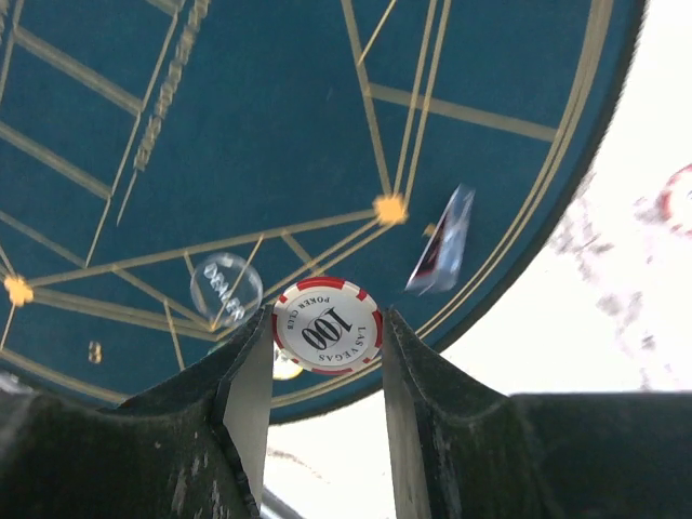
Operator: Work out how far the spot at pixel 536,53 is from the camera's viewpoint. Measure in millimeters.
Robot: 220 millimeters
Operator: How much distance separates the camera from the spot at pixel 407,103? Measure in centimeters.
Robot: 23.8 centimeters
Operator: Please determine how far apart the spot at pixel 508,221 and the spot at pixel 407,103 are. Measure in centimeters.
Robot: 9.1 centimeters
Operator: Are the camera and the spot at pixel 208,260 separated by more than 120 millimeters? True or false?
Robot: True
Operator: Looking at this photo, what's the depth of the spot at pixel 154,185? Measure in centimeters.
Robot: 27.7 centimeters
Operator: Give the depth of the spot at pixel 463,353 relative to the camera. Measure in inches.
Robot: 11.5 inches
